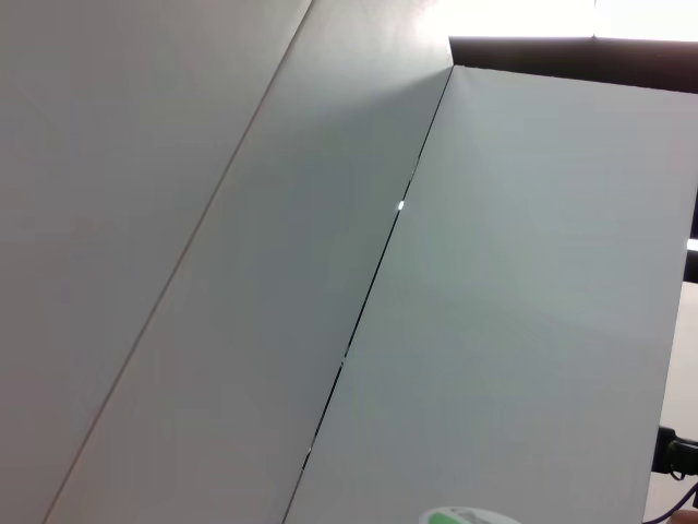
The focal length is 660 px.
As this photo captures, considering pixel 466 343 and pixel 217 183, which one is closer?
pixel 217 183

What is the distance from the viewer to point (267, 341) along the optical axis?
0.720m

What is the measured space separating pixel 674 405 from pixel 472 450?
2.317m

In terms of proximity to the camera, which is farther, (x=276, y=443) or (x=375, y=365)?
(x=375, y=365)

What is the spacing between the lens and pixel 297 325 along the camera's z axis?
778 mm

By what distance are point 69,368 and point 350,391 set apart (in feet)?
1.590

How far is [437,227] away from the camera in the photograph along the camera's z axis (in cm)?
98.5

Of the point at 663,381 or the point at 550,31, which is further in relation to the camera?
the point at 550,31

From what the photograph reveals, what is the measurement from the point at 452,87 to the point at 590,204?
308mm

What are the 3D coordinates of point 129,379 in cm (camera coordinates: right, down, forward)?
(-16.7, 9.1, 52.9)

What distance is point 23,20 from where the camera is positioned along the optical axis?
1.290ft

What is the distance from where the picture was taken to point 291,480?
2.784 feet

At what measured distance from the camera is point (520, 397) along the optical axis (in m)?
0.847

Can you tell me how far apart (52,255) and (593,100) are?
85.9 cm

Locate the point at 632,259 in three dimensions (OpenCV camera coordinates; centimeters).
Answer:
(38.9, -0.7, 89.7)

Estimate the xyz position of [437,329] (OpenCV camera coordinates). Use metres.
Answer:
(0.133, 0.089, 0.913)

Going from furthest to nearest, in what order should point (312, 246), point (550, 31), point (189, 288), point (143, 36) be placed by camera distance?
point (550, 31) → point (312, 246) → point (189, 288) → point (143, 36)

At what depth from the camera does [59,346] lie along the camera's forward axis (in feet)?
1.504

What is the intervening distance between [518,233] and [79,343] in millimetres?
657

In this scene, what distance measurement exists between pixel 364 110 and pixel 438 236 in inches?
9.33

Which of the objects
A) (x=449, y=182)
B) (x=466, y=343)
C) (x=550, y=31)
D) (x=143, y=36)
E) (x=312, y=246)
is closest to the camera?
(x=143, y=36)

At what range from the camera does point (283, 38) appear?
64.0cm

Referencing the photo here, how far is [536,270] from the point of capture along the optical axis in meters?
0.921
